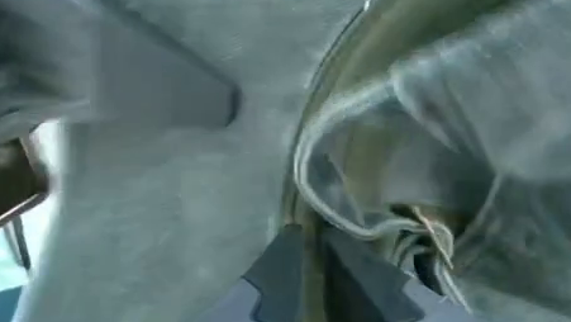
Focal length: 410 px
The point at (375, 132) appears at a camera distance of 110 millimetres.
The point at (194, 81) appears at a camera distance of 110 millimetres.
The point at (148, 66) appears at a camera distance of 108 millimetres.
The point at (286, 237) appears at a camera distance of 95 millimetres.
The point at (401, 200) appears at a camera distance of 117 millimetres.
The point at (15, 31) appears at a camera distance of 105 millimetres.
